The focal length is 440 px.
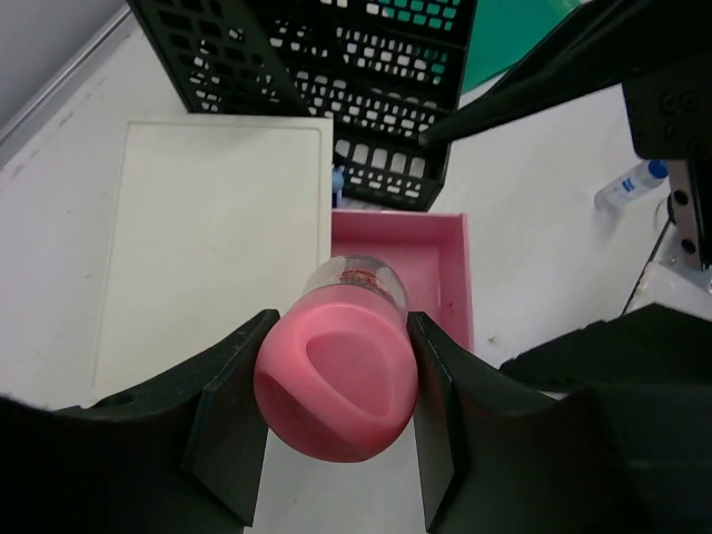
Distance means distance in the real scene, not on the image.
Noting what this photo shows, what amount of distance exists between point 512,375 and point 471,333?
178 mm

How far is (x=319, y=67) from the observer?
0.546m

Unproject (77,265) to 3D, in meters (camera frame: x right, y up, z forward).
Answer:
(-0.311, 0.008, 0.475)

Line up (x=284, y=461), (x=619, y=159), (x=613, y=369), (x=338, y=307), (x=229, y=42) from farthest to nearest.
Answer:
(x=619, y=159)
(x=284, y=461)
(x=229, y=42)
(x=613, y=369)
(x=338, y=307)

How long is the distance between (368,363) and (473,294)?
0.416 m

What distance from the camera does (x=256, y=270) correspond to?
328 millimetres

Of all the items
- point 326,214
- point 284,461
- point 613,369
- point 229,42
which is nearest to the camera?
point 613,369

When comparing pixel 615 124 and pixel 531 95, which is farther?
pixel 615 124

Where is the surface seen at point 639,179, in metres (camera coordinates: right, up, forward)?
(0.299, 0.099, 0.459)

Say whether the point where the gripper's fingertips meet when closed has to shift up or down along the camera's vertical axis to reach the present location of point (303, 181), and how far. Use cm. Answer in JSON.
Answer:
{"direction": "up", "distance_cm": 8.9}

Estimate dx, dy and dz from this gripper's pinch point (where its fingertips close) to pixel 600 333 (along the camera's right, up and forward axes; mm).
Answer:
(102, -8, 22)

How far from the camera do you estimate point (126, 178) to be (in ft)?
1.105

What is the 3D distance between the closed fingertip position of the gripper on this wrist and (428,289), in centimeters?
27.3

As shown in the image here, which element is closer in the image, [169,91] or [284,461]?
[284,461]

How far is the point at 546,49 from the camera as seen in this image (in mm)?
148

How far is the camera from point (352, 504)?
1.441ft

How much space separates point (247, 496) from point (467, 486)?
6.5cm

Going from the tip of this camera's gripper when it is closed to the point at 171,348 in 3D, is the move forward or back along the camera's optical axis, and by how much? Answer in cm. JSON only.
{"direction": "forward", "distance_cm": 16.1}

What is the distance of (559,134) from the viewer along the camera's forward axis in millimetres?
554

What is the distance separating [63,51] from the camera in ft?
1.783

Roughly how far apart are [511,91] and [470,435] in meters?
0.100

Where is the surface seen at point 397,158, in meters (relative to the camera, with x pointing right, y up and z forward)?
(0.047, 0.140, 0.532)

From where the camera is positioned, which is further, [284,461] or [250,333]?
[284,461]

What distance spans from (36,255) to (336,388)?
514 millimetres

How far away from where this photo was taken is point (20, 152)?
0.500 meters

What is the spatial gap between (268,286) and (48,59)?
47.0 cm

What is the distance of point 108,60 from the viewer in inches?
21.05
